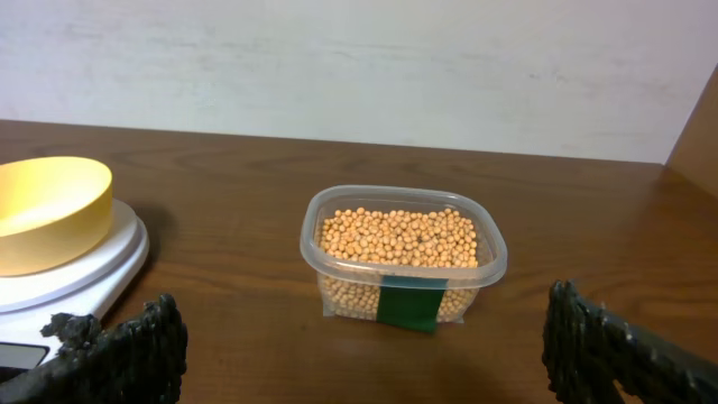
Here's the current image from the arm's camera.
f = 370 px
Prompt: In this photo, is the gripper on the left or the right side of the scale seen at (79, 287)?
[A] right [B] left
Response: A

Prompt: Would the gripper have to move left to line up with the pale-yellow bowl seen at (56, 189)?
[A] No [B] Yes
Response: B

